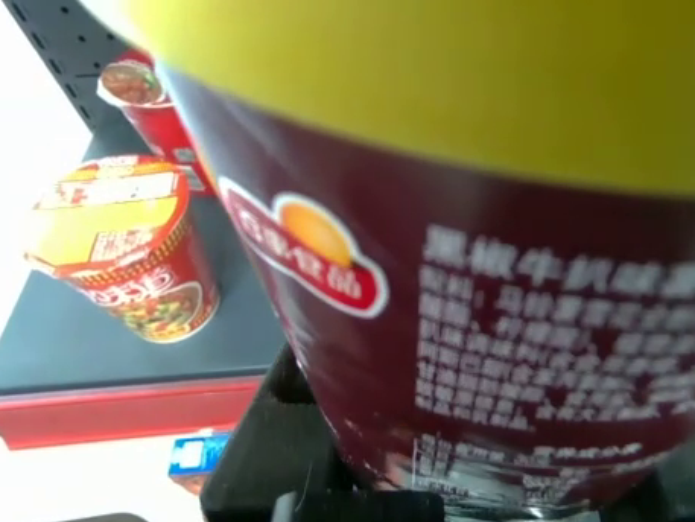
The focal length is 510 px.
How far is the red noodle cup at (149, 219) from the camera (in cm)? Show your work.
Real size ≈ 8.9 cm
Edge pixels: (95, 303), (181, 172)
Size in the image = √((181 − 95)² + (303 − 172)²) = 157 px
Depth = focal length × real size ÷ size in the image = 510 × 8.9 ÷ 157 = 28.9 cm
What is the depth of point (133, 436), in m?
0.34
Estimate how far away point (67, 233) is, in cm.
27.0
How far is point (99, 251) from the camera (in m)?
0.26
